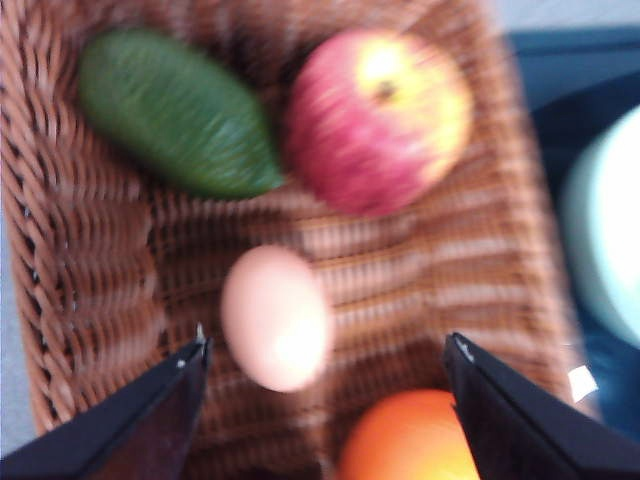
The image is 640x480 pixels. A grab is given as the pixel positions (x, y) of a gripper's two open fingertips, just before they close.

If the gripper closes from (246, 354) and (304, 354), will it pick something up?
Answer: No

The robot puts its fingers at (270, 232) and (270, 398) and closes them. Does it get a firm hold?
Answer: Yes

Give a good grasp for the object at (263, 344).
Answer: [[196, 320], [341, 308]]

